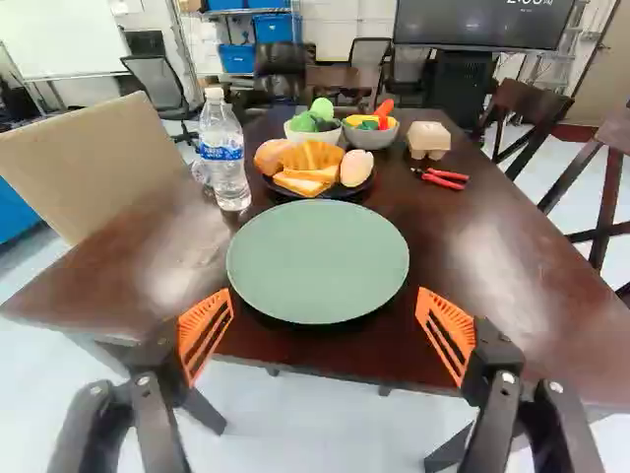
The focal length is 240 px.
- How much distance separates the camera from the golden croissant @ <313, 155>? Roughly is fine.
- 47 centimeters
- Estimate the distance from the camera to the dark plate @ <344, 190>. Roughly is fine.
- 49 centimeters
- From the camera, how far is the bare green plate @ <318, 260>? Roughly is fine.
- 34 centimeters
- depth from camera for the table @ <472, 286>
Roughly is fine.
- 31 centimeters
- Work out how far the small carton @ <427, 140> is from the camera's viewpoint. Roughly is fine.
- 59 centimeters
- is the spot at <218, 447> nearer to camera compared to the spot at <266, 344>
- no
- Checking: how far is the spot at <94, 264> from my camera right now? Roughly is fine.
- 33 centimeters
